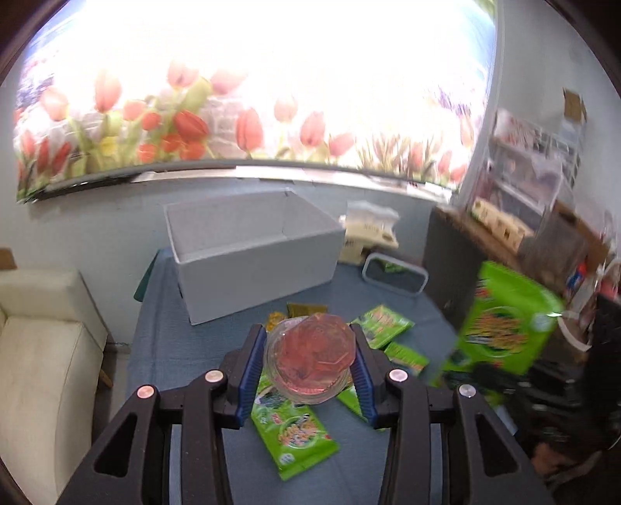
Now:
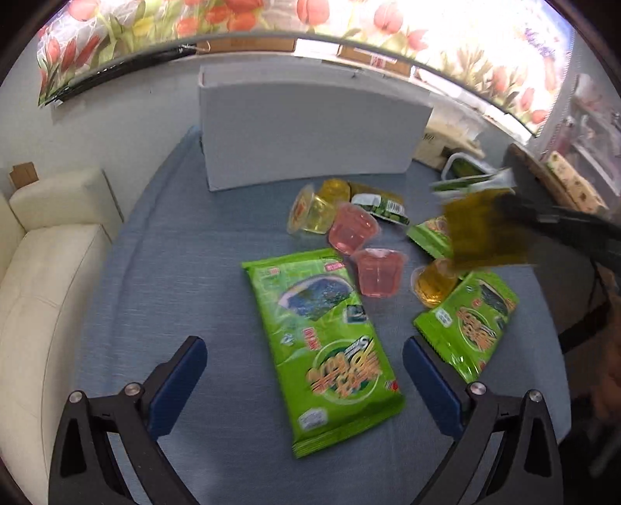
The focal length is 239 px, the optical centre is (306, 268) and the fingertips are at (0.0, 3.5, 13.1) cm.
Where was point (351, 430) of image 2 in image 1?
[309, 463]
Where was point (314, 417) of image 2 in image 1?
[286, 457]
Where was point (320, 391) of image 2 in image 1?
[286, 444]
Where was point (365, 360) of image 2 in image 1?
[308, 426]
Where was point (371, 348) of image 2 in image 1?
[310, 419]
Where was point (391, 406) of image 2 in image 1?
[329, 448]
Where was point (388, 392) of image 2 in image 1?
[325, 440]
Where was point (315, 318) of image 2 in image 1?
[277, 407]
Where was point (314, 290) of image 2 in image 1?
[273, 392]
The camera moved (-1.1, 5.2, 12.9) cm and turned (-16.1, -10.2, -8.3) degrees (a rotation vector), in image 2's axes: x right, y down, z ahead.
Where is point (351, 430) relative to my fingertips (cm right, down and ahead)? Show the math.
In image 1: (309, 463)
Lens distortion: too large to triangulate
Estimated depth ≈ 12.2 cm
Right of the camera ≈ 2.8 cm
Down from the camera ≈ 10.1 cm
From the fingertips = (right, down, depth) - fingertips = (2.8, 10.1, 12.2) - (0.0, 3.5, 13.1) = (2.8, 6.6, -0.9) cm
If I closed now, would that point be between the fingertips? no
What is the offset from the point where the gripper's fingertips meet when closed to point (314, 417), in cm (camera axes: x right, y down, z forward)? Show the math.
In image 1: (286, 457)
Lens distortion: too large to triangulate
Estimated depth ≈ 11.9 cm
Right of the camera ≈ 0.4 cm
Down from the camera ≈ 8.6 cm
From the fingertips = (right, down, depth) - fingertips = (0.4, 8.6, 11.9) - (0.0, 3.5, 13.1) = (0.4, 5.1, -1.2) cm
If I closed now, would that point be between the fingertips? no
